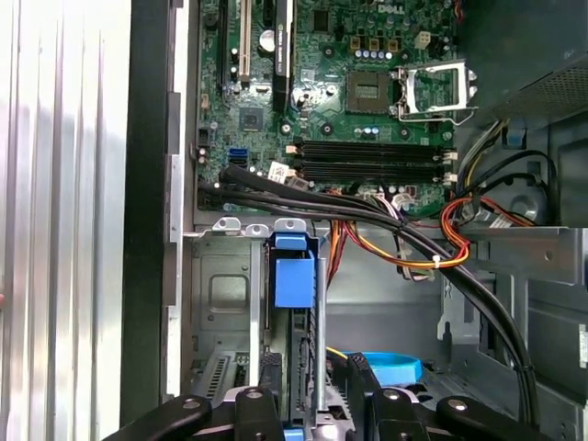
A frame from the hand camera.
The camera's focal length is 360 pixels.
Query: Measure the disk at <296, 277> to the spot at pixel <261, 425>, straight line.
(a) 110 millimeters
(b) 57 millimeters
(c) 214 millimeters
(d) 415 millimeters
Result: (a)
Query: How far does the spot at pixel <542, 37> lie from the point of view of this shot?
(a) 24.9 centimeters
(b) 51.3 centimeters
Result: (a)
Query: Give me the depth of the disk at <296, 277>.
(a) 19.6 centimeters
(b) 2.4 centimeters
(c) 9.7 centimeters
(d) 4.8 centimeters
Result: (a)
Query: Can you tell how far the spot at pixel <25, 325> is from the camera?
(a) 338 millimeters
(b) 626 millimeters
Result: (a)
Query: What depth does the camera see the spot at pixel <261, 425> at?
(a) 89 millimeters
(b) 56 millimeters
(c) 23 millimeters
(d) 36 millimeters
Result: (a)
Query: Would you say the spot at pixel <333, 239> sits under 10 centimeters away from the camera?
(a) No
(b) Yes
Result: (a)
